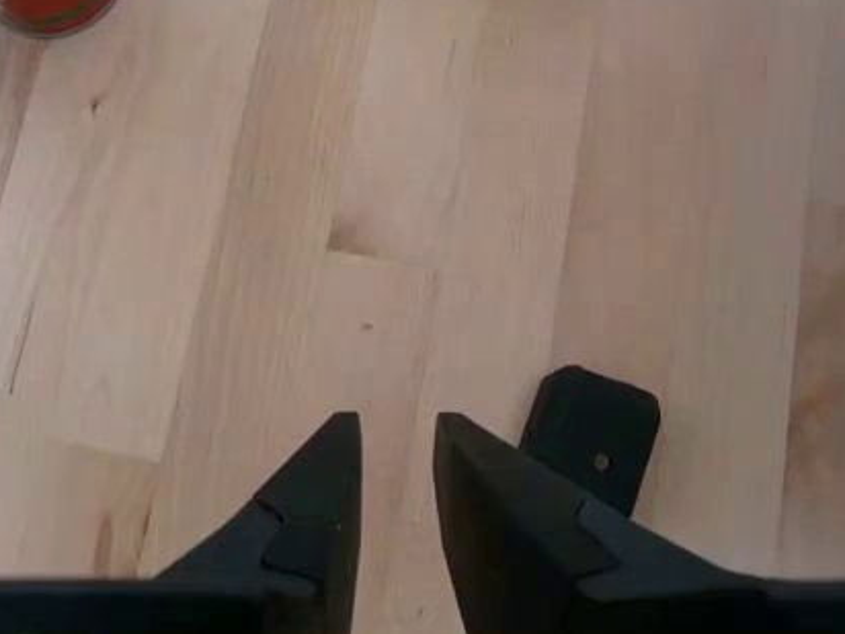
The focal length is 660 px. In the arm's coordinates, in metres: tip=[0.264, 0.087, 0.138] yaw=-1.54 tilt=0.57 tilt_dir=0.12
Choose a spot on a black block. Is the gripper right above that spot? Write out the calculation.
Black block: at (597, 440)
Going straight down, the gripper lands at: (387, 469)
Error right in the picture ≈ 0.075 m
Error up in the picture ≈ 0.010 m
Picture right, in the arm's axes = (cos(yaw), sin(yaw)) = (cos(-1.54), sin(-1.54)) = (0.031, -1.000)
Picture up, in the arm's axes = (-sin(yaw), cos(yaw)) = (1.000, 0.031)
Move = error right · picture right + error up · picture up = 0.075 · (0.031, -1.000) + 0.010 · (1.000, 0.031) = (0.012, -0.075) m
New position = tip + move = (0.264, 0.087) + (0.012, -0.075) = (0.276, 0.012) m
Distance to move = √(0.012² + (-0.075)²) = 0.076 m
Lined up (within 0.02 m)? 0.076 ≥ 0.02, so no
